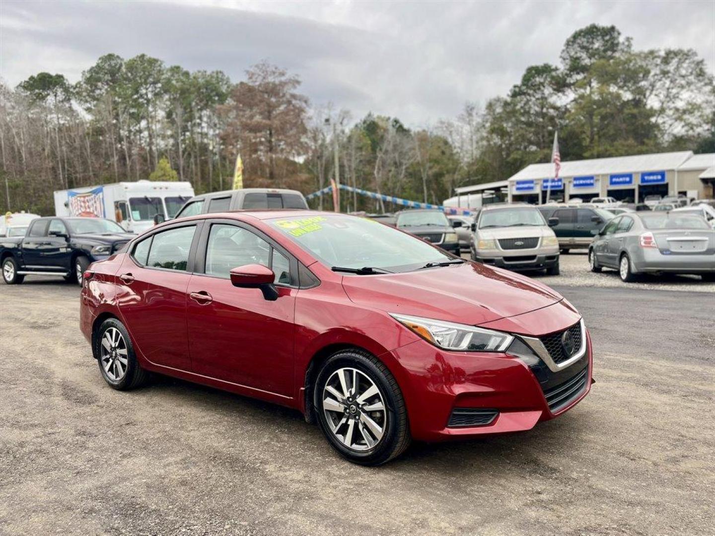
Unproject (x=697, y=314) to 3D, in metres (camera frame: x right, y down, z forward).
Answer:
(4.66, 0.64, 8.27)

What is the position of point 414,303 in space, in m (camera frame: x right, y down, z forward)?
(0.33, 0.21, 3.55)

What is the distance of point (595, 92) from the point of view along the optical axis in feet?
228

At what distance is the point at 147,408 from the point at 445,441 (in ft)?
8.17

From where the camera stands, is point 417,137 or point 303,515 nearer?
point 303,515

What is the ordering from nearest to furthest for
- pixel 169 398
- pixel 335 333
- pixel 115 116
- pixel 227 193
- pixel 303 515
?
pixel 303 515, pixel 335 333, pixel 169 398, pixel 227 193, pixel 115 116

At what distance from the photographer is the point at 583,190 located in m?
51.5

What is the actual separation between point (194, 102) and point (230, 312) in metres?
73.1

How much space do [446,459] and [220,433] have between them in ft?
5.36

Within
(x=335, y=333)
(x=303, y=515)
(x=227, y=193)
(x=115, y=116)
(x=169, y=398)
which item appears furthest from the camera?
(x=115, y=116)

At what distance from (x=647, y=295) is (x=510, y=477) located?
793cm

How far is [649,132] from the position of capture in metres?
68.1

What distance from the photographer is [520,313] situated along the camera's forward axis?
360cm

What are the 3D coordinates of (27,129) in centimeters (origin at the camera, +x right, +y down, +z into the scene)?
(-3547, -1492, 6494)

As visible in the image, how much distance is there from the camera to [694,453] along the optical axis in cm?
373

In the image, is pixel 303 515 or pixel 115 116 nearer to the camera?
pixel 303 515

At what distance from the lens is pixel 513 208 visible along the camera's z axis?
1496cm

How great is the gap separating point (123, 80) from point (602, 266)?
2838 inches

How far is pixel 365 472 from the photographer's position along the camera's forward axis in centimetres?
358

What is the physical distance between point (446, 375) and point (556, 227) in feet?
62.7

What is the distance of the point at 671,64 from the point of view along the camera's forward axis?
6781cm

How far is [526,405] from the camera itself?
134 inches

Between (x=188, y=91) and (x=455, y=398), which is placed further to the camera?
(x=188, y=91)
